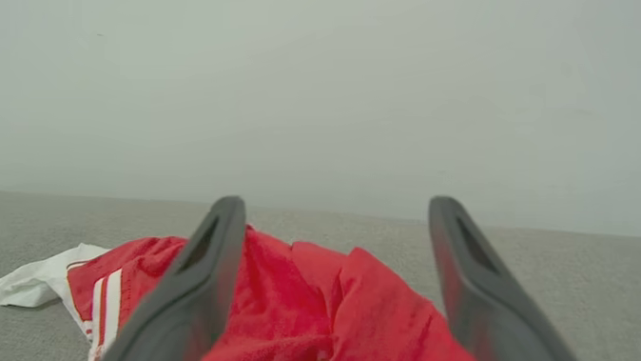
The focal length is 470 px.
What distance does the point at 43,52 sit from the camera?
2.296 feet

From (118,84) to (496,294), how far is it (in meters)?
0.71

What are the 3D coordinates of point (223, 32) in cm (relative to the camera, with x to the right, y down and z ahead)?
(-13.1, -19.9, 62.6)

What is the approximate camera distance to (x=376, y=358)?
0.23 metres

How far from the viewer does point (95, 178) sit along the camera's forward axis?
2.518 ft

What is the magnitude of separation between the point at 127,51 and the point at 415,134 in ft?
1.39

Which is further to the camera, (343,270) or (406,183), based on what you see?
(406,183)

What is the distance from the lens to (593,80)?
1.800ft

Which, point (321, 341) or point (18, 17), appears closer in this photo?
point (321, 341)

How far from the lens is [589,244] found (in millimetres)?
419

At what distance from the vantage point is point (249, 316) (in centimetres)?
29.2

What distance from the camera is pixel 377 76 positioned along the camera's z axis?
0.60 m

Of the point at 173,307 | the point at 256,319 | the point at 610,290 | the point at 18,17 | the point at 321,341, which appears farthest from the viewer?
the point at 18,17

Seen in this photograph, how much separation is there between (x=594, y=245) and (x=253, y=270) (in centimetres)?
31.7

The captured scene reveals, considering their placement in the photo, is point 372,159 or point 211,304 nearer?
point 211,304

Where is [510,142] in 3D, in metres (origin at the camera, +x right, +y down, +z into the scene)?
(0.247, -0.050, 0.599)

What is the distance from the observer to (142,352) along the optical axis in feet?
0.23

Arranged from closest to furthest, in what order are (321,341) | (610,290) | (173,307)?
1. (173,307)
2. (321,341)
3. (610,290)

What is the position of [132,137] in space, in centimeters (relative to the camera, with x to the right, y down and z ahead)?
(-29.0, -6.7, 72.0)

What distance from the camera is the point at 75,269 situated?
341 mm

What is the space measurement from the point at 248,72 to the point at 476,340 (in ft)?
1.97

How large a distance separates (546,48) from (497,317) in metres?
0.56

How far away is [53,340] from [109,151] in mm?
487
